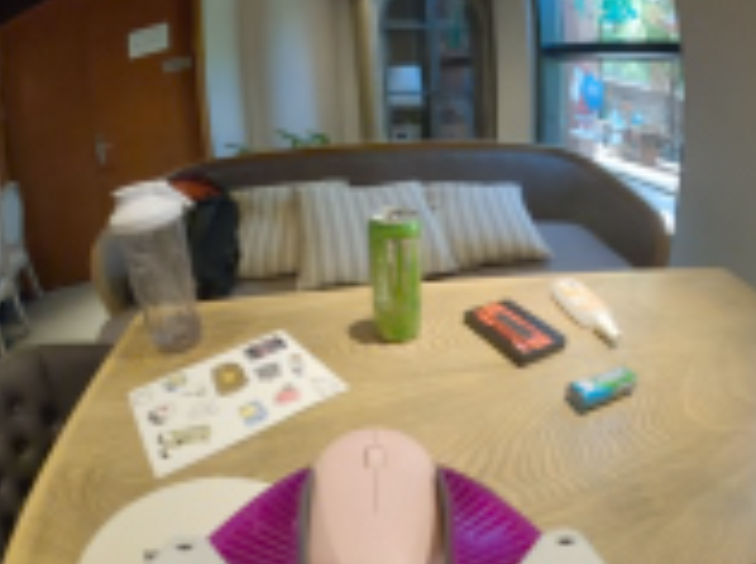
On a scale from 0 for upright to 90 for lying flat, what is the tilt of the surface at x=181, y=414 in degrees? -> Roughly 89 deg.
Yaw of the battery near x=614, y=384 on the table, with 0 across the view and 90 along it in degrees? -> Roughly 10 deg.
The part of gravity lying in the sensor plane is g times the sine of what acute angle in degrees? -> Roughly 65 deg.
